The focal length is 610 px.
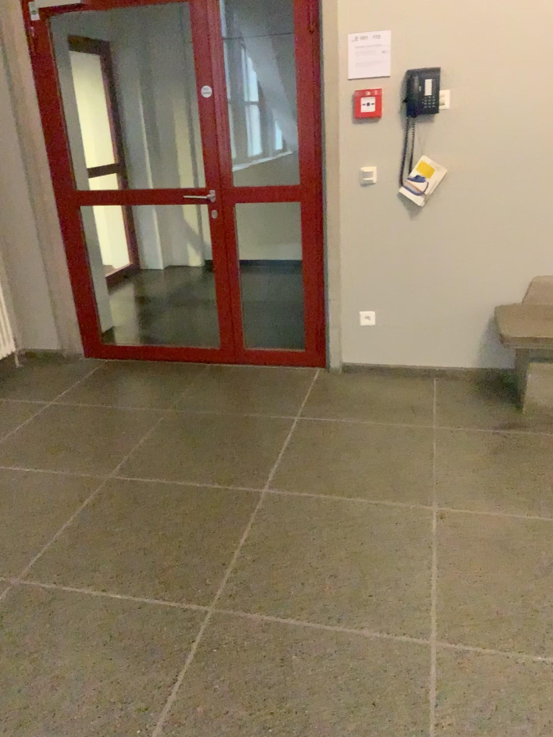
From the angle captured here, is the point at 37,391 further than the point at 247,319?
No

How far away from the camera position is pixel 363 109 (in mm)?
3152

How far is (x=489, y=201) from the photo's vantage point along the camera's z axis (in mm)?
3174

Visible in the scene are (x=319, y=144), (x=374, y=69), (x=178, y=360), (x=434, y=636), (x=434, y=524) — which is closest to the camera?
(x=434, y=636)

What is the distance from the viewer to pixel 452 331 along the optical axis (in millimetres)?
3488

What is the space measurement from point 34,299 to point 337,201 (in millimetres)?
2121

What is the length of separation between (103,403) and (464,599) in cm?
226

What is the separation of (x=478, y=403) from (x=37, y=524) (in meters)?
2.21

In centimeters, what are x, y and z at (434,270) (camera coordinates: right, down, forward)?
(88, -49, 338)

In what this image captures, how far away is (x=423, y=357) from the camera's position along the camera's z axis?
11.8 ft

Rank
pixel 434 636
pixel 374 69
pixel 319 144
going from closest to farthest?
pixel 434 636
pixel 374 69
pixel 319 144

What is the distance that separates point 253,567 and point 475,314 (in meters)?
2.00

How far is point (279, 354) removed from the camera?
3898mm

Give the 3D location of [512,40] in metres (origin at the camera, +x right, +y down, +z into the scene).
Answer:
(1.12, -1.51, 2.89)

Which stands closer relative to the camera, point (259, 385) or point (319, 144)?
point (319, 144)

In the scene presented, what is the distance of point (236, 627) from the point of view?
1.88 metres

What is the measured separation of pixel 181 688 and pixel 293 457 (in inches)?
49.6

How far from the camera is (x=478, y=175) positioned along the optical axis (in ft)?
10.3

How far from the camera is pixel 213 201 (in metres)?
3.56

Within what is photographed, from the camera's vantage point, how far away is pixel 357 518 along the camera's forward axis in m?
2.38

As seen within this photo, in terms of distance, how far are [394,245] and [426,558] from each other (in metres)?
1.83

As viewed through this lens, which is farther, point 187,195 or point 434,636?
point 187,195

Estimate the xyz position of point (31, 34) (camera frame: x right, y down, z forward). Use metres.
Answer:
(-1.38, -1.84, 3.47)
